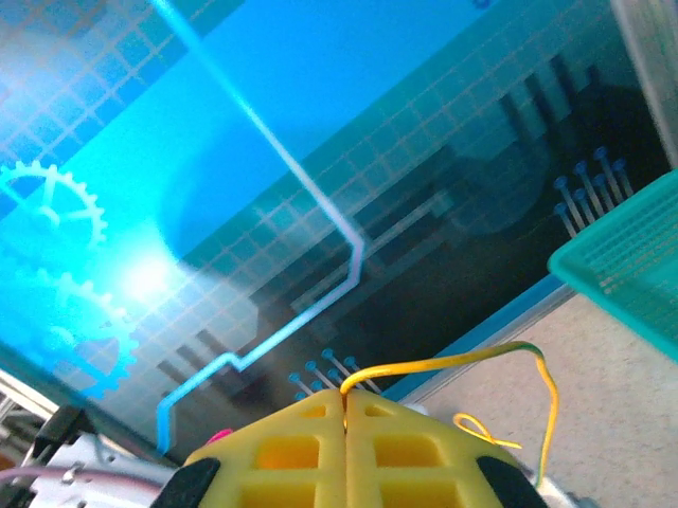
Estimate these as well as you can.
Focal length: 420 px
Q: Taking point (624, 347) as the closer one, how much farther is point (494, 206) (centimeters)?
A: 12.2
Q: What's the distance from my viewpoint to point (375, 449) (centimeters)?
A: 6.9
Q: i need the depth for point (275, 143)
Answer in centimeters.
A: 56.0
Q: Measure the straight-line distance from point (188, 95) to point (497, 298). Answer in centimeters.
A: 57.2
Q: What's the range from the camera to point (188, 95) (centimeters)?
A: 52.1
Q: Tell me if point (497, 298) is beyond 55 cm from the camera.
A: yes
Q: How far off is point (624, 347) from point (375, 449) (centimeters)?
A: 58.3
